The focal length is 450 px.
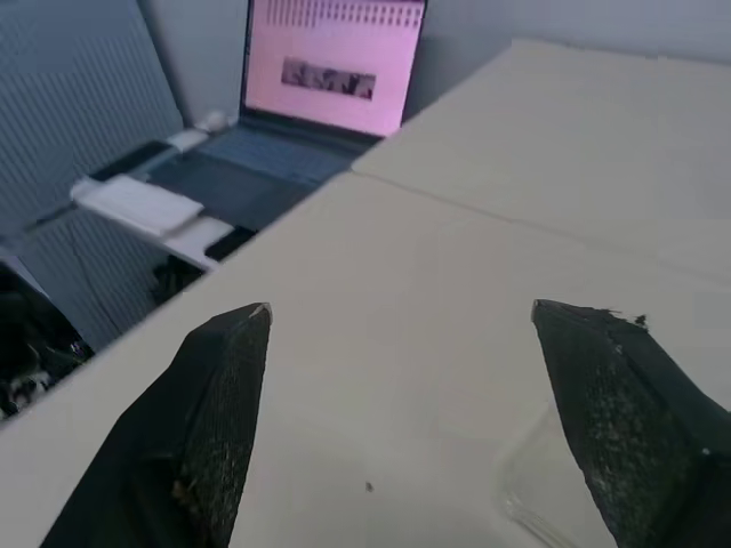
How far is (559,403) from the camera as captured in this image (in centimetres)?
9.3

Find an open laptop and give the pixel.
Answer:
[313,97]

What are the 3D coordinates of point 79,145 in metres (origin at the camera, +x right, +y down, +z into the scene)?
(-0.554, -0.255, 0.862)

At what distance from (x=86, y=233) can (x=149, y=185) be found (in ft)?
0.868

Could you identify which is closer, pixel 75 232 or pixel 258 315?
pixel 258 315

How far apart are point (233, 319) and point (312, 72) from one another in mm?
778

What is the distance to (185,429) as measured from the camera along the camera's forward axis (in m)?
0.060

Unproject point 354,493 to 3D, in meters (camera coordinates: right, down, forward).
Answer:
(-0.004, 0.077, 0.158)

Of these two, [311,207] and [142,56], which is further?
[142,56]

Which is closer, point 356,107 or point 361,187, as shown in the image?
point 361,187

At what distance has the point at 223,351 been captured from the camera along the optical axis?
7.4 centimetres

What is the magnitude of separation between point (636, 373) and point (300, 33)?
0.821m

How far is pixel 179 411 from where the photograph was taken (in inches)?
2.46

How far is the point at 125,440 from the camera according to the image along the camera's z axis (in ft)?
0.196

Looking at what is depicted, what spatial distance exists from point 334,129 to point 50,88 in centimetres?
52.0

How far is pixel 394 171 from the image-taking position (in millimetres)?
376

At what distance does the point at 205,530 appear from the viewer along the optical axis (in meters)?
0.064

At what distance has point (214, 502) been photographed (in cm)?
6.7
